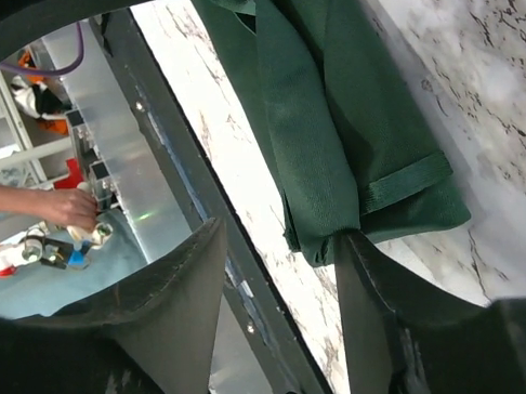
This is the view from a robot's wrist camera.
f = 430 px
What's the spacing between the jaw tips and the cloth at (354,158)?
~1.4 in
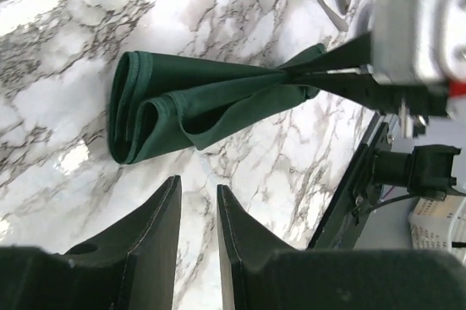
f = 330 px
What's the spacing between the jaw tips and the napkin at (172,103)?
~3.4 in
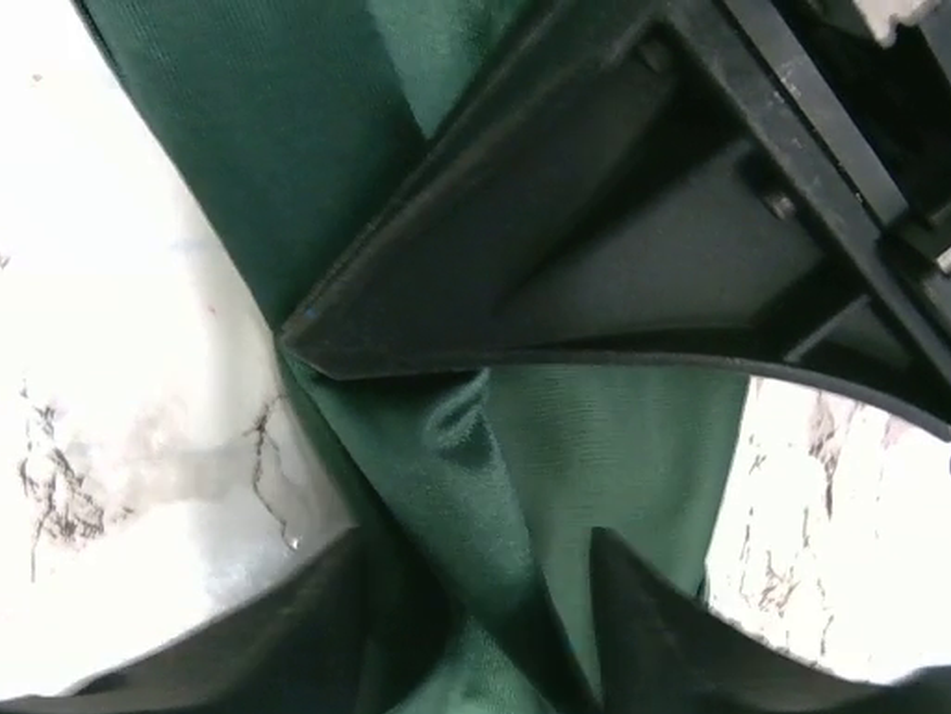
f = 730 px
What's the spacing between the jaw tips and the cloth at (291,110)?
~3.4 in
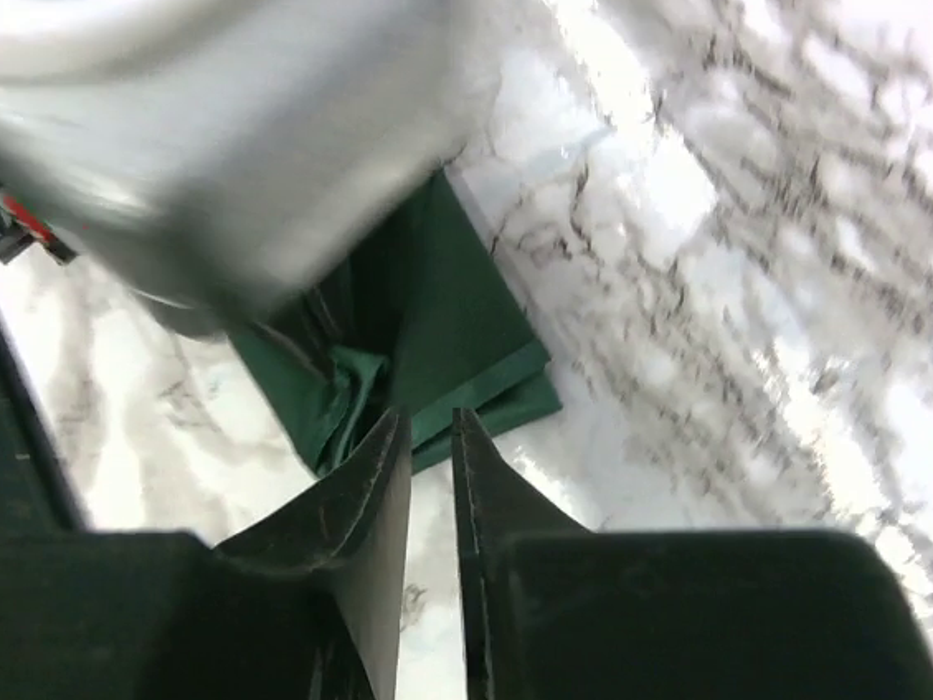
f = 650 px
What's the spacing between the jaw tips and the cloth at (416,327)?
~2.4 in
